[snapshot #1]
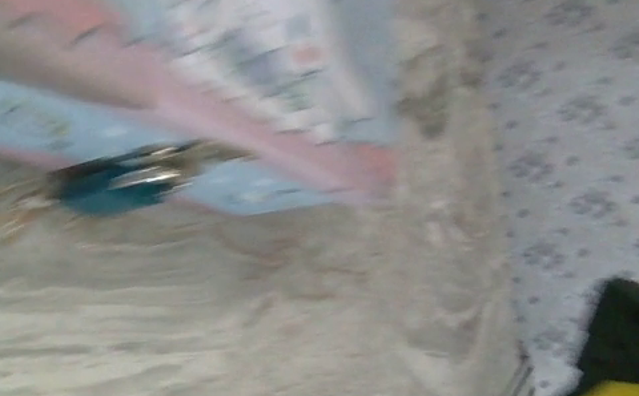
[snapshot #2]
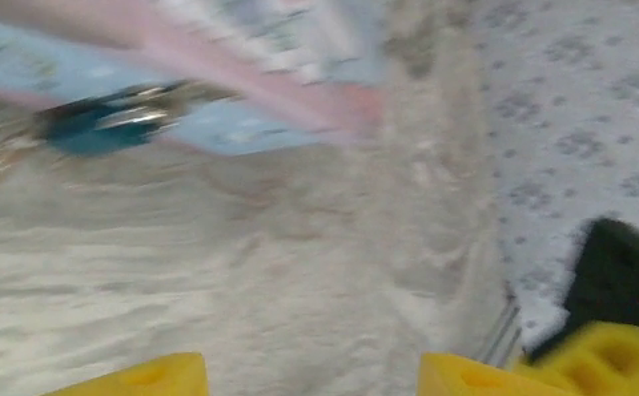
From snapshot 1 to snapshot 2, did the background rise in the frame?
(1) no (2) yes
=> 2
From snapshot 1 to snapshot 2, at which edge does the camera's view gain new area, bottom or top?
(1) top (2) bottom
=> 2
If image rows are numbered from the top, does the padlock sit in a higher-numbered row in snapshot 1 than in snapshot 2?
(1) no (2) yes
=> 2
